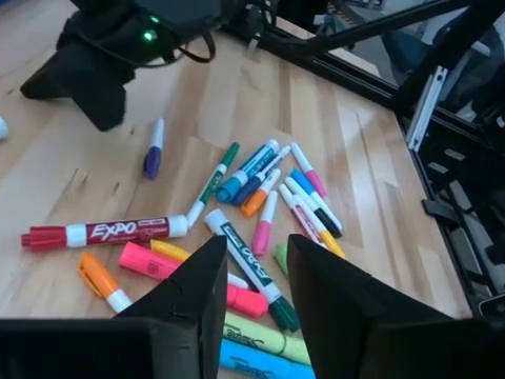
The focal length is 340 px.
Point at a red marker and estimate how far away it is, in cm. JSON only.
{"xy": [45, 238], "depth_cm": 23.7}
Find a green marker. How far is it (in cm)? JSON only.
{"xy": [282, 311], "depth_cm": 28.0}
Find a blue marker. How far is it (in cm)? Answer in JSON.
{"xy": [256, 162], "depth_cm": 37.6}
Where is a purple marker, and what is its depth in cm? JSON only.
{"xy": [154, 158], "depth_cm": 32.9}
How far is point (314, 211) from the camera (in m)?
0.377
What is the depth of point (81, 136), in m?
0.325
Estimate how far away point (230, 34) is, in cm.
59.1
